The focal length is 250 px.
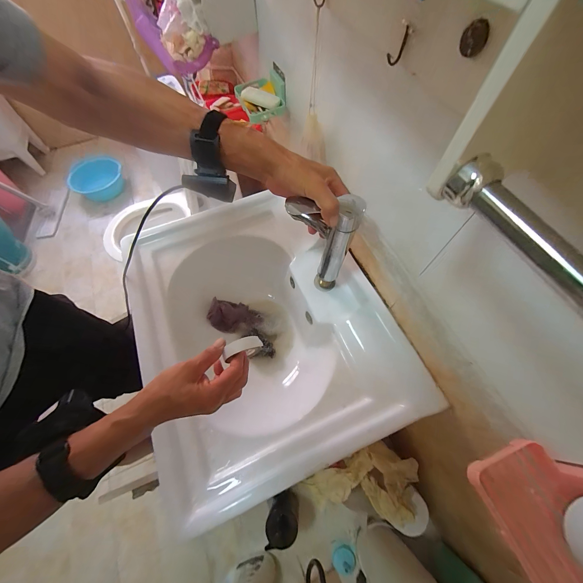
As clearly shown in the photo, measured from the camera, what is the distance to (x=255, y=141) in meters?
0.328

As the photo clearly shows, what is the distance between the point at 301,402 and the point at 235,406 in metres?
0.148

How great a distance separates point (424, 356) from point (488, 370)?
12.3cm

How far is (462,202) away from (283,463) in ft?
1.415

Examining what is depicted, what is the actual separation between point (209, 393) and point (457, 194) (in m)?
0.333

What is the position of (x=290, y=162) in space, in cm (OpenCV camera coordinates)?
(-0.1, -17.1, 33.5)

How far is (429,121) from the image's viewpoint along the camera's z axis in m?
0.278

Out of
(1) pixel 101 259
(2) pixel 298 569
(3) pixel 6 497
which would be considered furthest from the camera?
(1) pixel 101 259

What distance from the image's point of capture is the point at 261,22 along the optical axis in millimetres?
560

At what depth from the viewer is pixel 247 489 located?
0.393 metres

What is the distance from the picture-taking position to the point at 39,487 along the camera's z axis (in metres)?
0.263

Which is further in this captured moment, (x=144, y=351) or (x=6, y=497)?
(x=144, y=351)

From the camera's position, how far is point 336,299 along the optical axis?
549mm

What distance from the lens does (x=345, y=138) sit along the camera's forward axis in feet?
1.458

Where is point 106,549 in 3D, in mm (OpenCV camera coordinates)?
(-682, 952, 935)

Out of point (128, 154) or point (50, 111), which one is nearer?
point (50, 111)

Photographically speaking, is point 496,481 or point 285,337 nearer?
point 496,481

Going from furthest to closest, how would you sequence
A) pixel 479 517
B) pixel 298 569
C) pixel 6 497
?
pixel 298 569 → pixel 479 517 → pixel 6 497

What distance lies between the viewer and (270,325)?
682 mm

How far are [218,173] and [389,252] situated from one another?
0.295m

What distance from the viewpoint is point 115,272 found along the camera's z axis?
167.6 cm

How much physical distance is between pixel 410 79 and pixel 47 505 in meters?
0.591

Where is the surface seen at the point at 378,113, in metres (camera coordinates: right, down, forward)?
(0.122, -0.249, 0.354)
